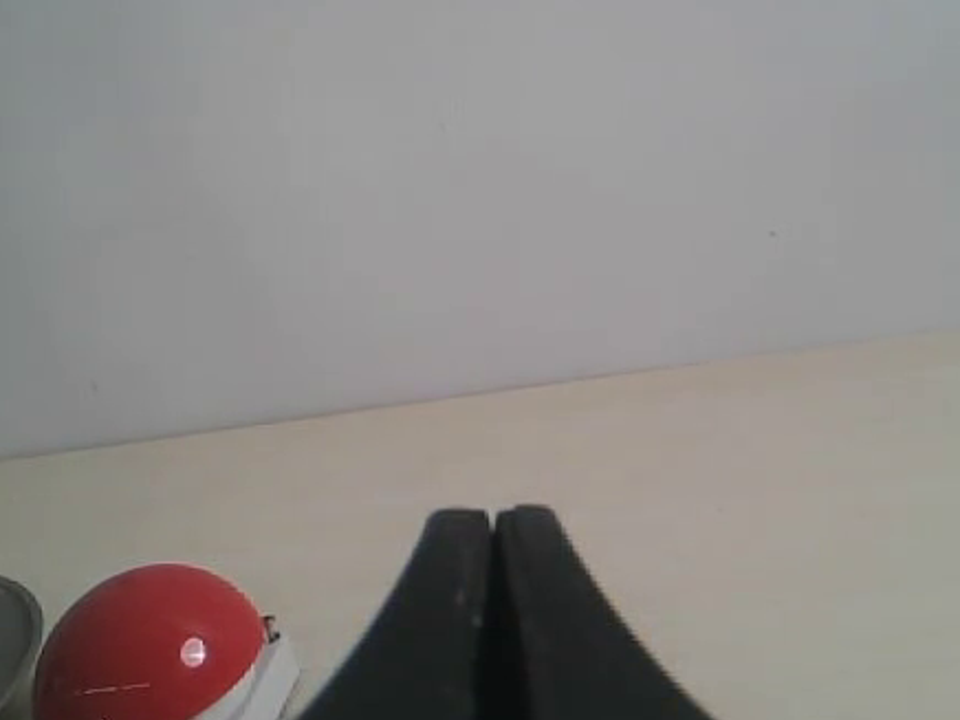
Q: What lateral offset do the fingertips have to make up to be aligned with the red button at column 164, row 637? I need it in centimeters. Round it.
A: left by 12 cm
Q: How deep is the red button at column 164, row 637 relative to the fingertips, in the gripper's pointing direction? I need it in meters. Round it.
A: 0.24 m
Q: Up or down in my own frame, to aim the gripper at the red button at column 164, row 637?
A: down
